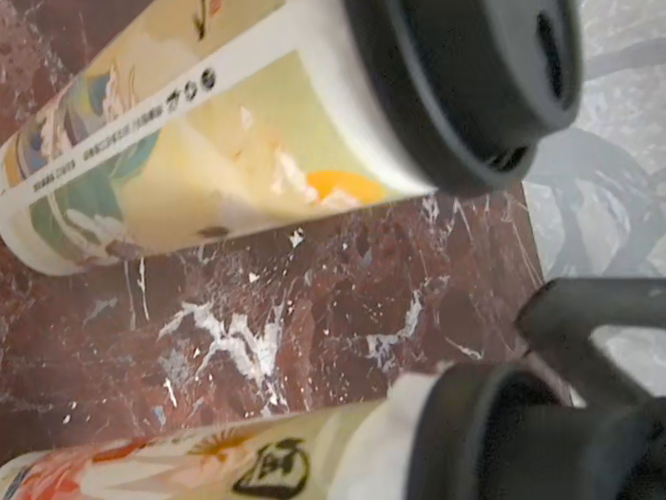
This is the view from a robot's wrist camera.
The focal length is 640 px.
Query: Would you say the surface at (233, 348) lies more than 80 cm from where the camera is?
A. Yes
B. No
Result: B
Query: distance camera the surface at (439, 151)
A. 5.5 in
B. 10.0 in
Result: A
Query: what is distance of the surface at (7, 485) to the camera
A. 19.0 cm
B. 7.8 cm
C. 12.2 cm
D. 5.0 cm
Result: A
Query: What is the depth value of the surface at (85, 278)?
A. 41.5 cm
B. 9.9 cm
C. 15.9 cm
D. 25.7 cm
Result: D
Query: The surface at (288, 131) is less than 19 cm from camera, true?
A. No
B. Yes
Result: B
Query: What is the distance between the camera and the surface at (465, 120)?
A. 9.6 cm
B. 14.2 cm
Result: B
